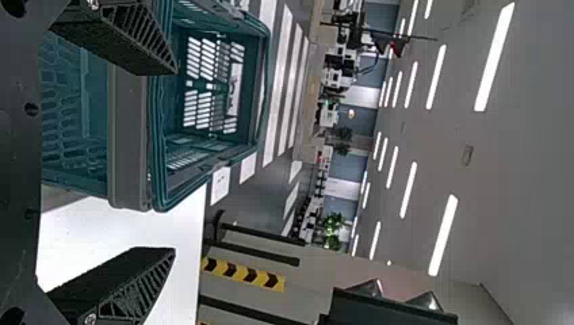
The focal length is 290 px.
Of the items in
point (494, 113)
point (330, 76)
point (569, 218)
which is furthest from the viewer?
point (330, 76)

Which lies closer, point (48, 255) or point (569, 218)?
point (48, 255)

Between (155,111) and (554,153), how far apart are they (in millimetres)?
3062

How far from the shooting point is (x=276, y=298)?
260.2 cm

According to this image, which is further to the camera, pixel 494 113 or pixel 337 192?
pixel 337 192

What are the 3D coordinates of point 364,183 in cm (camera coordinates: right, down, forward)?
(327.6, 94.7, 1239.2)

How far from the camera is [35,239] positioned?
124 mm

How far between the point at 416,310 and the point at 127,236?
68.54 inches

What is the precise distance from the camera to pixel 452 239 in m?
3.797

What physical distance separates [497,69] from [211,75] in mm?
4083

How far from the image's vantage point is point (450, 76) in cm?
511.0

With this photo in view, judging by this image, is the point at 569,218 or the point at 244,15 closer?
the point at 244,15

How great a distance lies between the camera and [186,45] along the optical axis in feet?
1.655

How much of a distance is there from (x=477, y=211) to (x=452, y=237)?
0.640 m

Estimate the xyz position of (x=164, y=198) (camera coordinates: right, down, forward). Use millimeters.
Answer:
(-104, 32, 247)

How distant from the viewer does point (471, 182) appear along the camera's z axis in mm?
3584

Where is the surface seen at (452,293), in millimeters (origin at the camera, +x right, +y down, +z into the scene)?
(1560, 1246, 2741)

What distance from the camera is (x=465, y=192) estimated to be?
3.713 m

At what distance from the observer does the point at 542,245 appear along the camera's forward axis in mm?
2259

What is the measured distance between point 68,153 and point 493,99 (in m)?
4.215

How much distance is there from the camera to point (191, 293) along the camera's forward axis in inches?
29.33

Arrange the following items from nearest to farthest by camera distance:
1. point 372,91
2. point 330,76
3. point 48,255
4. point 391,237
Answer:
1. point 48,255
2. point 391,237
3. point 330,76
4. point 372,91

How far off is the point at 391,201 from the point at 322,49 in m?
4.362
